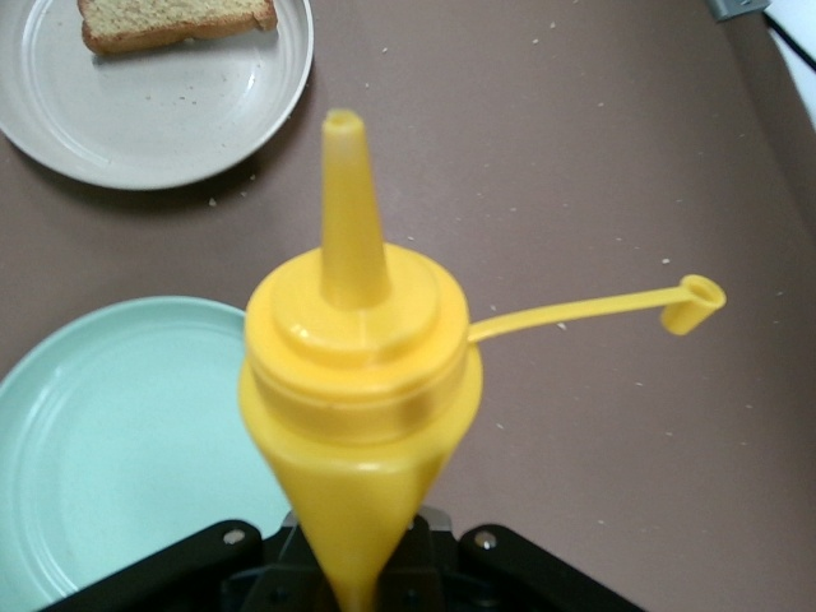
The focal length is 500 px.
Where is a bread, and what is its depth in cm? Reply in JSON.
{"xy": [117, 26], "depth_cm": 29.5}
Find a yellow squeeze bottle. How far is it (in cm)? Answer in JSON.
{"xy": [361, 389], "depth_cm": 8.3}
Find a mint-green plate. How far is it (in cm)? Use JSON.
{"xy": [129, 453], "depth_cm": 27.9}
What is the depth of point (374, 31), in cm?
33.5
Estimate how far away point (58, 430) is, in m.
0.28
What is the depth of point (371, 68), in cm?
33.1
